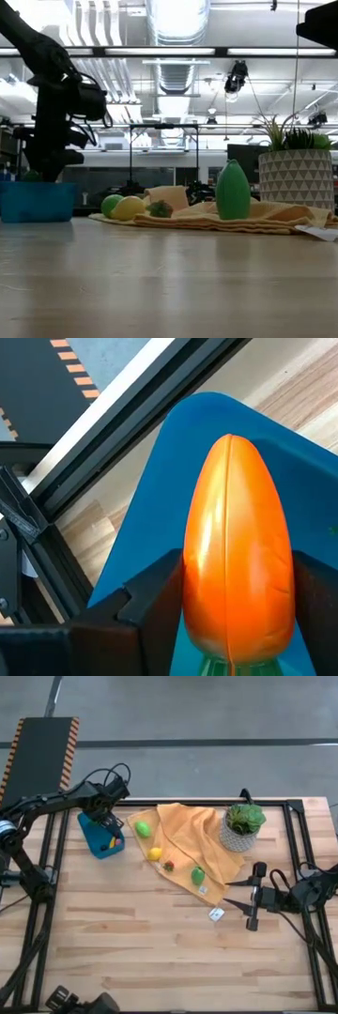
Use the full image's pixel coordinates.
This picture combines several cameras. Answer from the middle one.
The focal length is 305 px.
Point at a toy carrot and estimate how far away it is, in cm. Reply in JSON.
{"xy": [235, 539], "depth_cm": 9.2}
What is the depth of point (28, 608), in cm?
24.5
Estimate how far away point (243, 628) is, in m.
0.089
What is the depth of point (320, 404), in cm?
15.3
